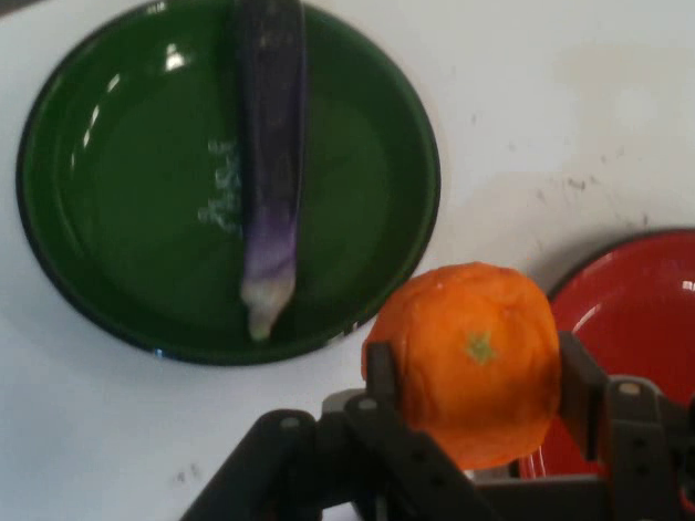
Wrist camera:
I'd like to know the distance between the green plate located at <96, 272> and the red plate located at <649, 294>. (Unit: cm) Answer: 31.2 cm
The orange located at <470, 361> is how far from the camera, in cm? Answer: 16.5 cm
Is the spot at <620, 17> in front of the purple eggplant located at <270, 160>, as seen from the camera? Return a boolean. Answer: false
For this image, determine the depth of the spot at <189, 166>. (Unit: cm) Answer: 38.6 cm
What's the camera's distance to the red plate located at <649, 294>, in cm? Answer: 39.7 cm
What's the z-distance of the green plate located at <96, 272> from the camera, in cm? Answer: 35.1 cm
In terms of distance from the camera, does the spot at <192, 300> exceed the spot at <406, 71>? Return a boolean. Answer: false
